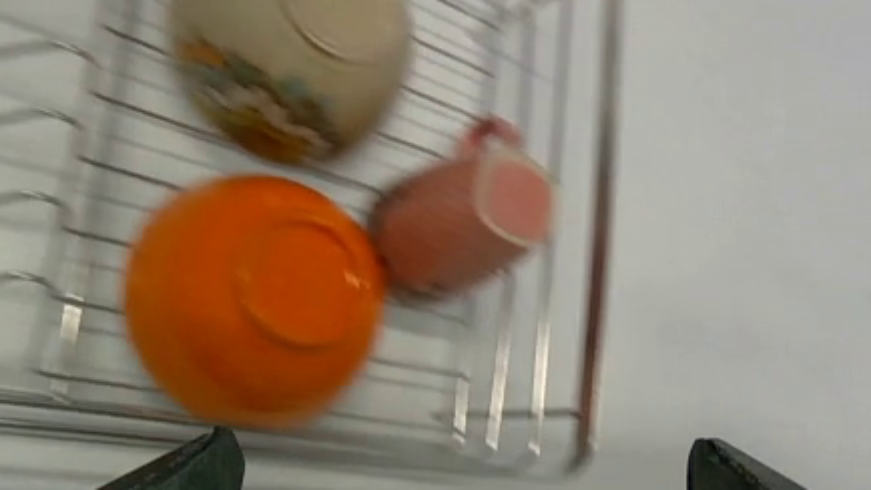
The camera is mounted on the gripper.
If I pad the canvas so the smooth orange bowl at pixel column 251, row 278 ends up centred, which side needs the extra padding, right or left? left
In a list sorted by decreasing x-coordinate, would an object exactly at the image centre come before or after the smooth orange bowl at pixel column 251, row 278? before
